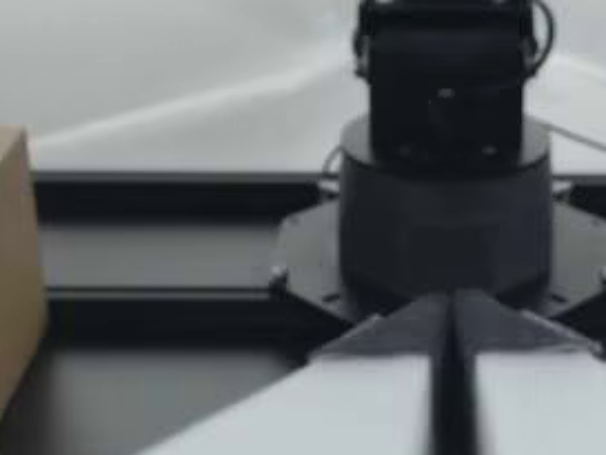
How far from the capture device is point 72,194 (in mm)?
964

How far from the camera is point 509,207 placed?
2.497ft

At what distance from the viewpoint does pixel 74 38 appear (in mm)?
1037

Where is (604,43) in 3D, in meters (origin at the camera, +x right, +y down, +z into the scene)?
(0.224, -0.138, 1.041)

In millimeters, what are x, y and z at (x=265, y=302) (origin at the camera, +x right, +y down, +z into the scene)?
(-21, 43, 808)

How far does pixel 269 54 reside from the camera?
1106 millimetres

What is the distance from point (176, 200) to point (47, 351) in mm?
189

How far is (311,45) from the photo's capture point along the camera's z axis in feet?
3.66

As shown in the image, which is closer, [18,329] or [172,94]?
[18,329]

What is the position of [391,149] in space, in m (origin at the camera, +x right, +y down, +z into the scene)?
(0.048, -0.042, 0.768)

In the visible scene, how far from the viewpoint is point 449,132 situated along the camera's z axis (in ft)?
2.44

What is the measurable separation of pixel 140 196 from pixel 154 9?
0.550 feet

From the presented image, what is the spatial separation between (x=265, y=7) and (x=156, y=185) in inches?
8.05

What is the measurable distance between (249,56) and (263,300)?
0.34m

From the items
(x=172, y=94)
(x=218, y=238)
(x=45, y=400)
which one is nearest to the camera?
(x=45, y=400)

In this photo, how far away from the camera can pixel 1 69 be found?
1023 mm

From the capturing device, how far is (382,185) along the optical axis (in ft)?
2.51

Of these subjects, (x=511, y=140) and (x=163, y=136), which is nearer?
(x=511, y=140)

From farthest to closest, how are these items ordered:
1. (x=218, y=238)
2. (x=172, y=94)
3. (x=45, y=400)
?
(x=172, y=94) > (x=218, y=238) > (x=45, y=400)

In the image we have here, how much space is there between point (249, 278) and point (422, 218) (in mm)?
144

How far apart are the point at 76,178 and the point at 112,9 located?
0.15 m

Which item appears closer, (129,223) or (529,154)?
(529,154)

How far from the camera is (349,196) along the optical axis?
0.79 m
